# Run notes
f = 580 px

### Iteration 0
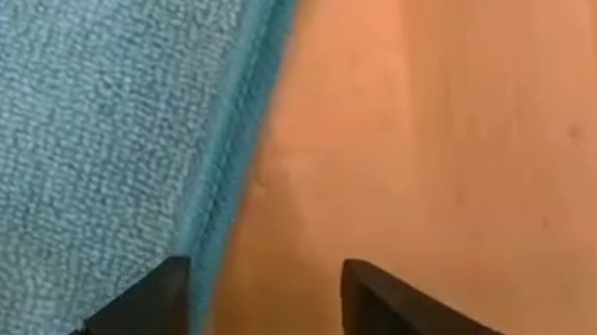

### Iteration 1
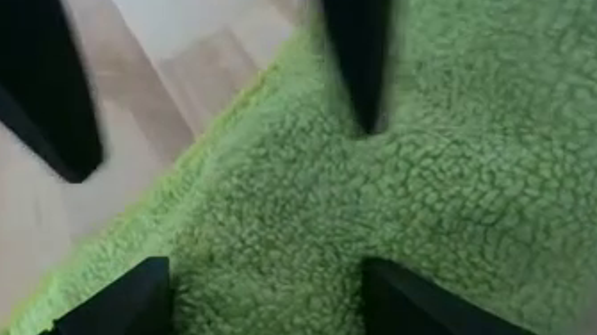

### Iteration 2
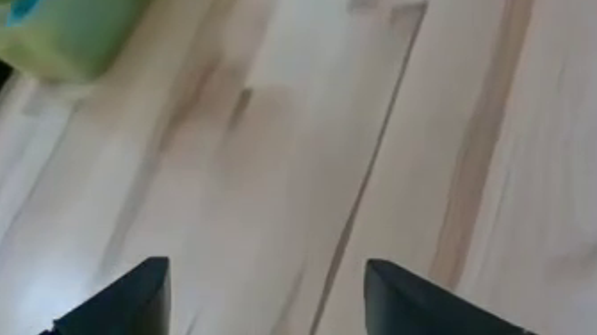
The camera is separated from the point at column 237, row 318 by 217 millimetres.
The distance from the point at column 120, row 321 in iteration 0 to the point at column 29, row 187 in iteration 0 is 45 millimetres.
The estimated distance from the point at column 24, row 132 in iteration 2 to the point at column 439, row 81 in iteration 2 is 284 millimetres.
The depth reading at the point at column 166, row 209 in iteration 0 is 110 millimetres.
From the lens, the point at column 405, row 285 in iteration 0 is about 95 millimetres away.
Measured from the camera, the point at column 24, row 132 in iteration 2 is 379 millimetres away.
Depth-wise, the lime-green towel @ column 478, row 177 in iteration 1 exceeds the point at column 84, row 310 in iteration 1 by 38 millimetres.
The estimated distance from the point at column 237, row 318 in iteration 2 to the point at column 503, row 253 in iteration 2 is 96 millimetres.
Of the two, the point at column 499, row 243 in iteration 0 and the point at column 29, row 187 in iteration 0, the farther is the point at column 499, row 243 in iteration 0.
